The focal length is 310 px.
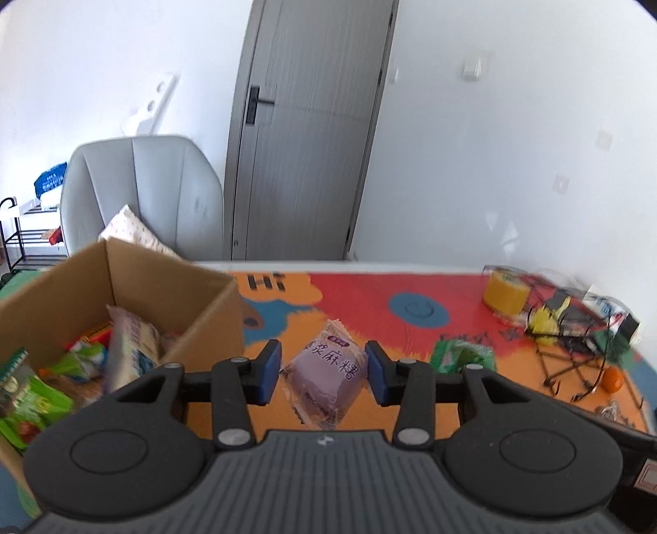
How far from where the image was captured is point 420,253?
4.368 ft

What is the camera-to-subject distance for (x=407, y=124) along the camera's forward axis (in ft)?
4.57

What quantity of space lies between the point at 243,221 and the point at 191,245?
3.453ft

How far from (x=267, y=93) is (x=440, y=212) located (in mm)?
1129

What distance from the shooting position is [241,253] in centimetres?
191.2

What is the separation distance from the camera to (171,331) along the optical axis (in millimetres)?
256

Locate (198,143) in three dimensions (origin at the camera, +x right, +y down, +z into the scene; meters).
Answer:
(-0.704, -0.735, 1.493)

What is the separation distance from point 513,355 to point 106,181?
907 millimetres

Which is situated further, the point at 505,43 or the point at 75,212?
the point at 505,43

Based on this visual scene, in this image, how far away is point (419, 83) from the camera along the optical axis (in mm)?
1253

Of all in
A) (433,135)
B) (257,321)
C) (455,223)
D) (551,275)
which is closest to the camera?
(257,321)

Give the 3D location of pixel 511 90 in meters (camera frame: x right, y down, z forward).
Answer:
(0.634, -0.626, 0.749)

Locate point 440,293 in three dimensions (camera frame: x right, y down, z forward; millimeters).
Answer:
(189, 30, 474)

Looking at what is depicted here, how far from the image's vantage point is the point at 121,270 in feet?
0.80

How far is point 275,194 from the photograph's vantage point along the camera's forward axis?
178.6cm

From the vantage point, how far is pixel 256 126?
154.6 cm

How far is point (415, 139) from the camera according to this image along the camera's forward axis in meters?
1.33

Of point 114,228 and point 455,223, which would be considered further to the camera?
point 455,223

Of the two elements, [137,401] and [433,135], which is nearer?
[137,401]

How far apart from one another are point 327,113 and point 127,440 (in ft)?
6.08

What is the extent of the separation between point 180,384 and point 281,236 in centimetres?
188.9

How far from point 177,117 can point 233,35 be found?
0.56 meters

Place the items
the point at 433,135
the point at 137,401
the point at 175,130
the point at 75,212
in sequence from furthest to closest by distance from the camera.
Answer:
the point at 175,130, the point at 433,135, the point at 75,212, the point at 137,401
